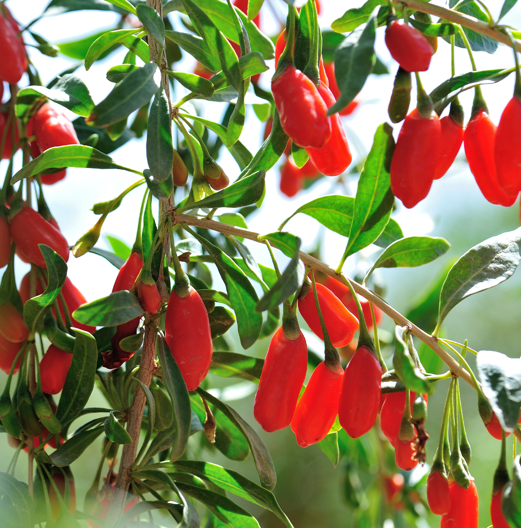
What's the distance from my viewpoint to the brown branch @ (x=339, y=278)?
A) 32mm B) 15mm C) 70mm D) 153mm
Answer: D
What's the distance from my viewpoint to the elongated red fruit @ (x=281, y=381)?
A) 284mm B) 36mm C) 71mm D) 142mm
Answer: D
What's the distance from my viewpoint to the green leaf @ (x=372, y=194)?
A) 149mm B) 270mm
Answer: A
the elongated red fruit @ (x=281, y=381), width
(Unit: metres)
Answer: 0.007m
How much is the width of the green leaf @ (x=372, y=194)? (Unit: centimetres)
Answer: 0.7cm
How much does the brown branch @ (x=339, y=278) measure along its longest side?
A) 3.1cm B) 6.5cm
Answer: B
